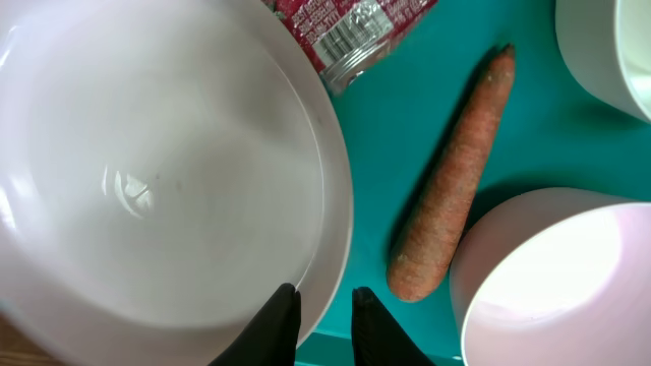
Which way should the gripper move sideways to bump into the carrot near [453, 204], left or right, from the camera's view?
Answer: right
Relative to the carrot near [453, 204], is steering to the left a move toward or away from it?
Answer: away from
Treating the image as a 2D array with row 0 at the bottom, is the red wrapper near [351, 32] in a lower-numbered row than the carrot near [453, 204]?
Answer: no
If I push the large plate near [154, 183] from its left side, will it move away from the centre or toward the centre of the photo?
Answer: toward the centre
Suppose the robot wants the bowl near [610, 51] dead centre in its view. Should it rotate the camera right or left?
Answer: right
